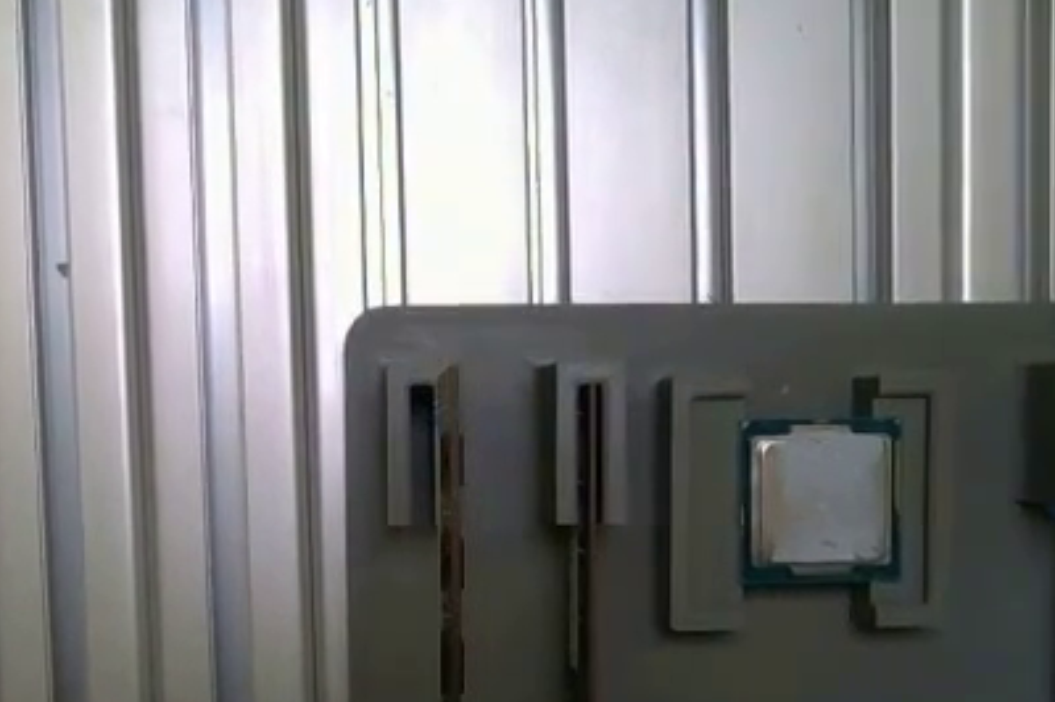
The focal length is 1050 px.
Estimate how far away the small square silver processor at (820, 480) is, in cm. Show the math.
True size ≈ 3.4 cm
Edge pixels: (820, 423), (820, 574)
Apparent size = 574 - 423 = 151 px
Depth = focal length · true size / apparent size = 1050 · 3.4 / 151 = 23.6 cm
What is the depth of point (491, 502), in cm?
24.2
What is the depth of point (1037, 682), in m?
0.247
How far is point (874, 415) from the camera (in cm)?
23.3
